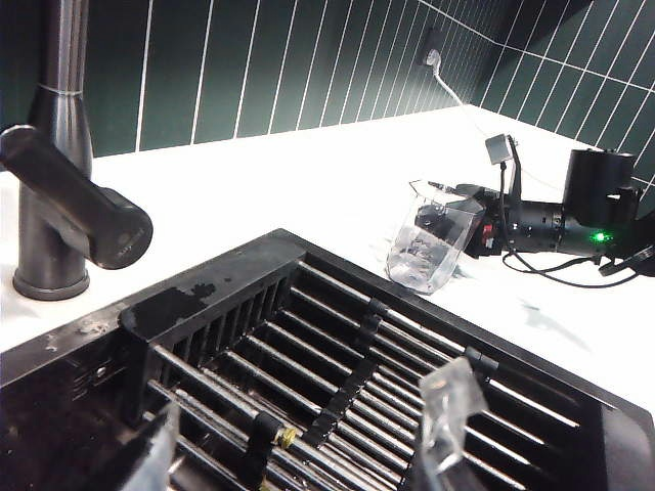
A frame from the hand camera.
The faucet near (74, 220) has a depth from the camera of 9.9 inches.
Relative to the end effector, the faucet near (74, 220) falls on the left.
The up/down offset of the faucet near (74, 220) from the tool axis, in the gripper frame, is 1.2 inches down.
